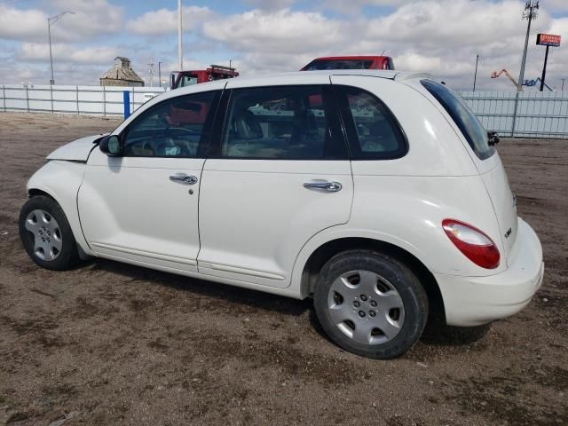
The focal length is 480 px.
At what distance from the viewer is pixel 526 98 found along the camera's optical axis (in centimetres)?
2220

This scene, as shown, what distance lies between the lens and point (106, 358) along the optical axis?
317cm

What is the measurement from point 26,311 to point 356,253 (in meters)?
2.68

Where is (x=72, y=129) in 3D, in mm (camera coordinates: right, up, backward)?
(-10569, 4188, -23906)

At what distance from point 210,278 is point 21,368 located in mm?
1380

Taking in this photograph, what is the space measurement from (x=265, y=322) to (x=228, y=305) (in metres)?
0.44

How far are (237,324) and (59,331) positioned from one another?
1.30m

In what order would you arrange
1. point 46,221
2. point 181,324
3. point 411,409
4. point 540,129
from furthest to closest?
1. point 540,129
2. point 46,221
3. point 181,324
4. point 411,409

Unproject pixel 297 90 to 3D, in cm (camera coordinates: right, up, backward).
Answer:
(10, 87, -340)

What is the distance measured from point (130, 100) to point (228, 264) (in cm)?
3217

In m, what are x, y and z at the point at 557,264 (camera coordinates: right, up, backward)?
(2.86, -0.53, -5.00)

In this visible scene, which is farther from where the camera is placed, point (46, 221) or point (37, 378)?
point (46, 221)

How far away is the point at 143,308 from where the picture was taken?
3.93 meters

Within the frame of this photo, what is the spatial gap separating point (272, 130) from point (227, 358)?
1613mm

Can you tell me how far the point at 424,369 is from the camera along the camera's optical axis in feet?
10.1

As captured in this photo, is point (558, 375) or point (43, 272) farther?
point (43, 272)

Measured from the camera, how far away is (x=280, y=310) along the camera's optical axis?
394cm

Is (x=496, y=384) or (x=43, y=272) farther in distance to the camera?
(x=43, y=272)

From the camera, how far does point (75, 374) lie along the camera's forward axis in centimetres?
297

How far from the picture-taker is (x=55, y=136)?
19.6m

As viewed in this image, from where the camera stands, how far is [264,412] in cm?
265

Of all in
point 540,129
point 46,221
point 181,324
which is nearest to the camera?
point 181,324

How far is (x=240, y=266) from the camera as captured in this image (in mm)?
3521
